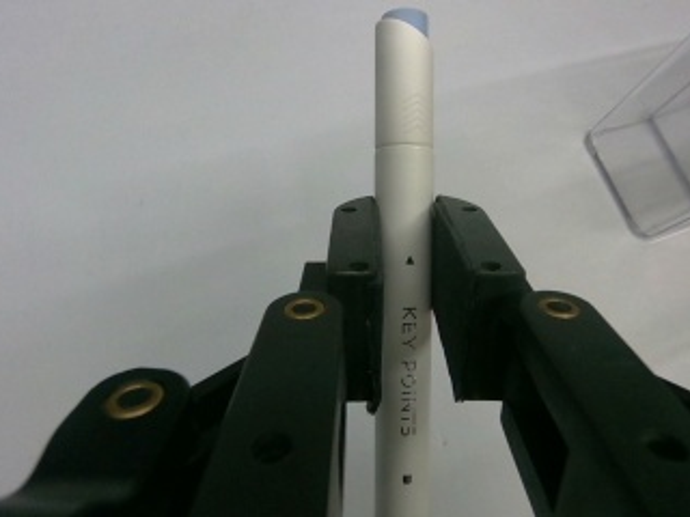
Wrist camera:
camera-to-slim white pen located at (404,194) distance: 96 millimetres.
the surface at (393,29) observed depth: 93 millimetres.
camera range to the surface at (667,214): 218 millimetres.
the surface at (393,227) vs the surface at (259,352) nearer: The surface at (259,352).
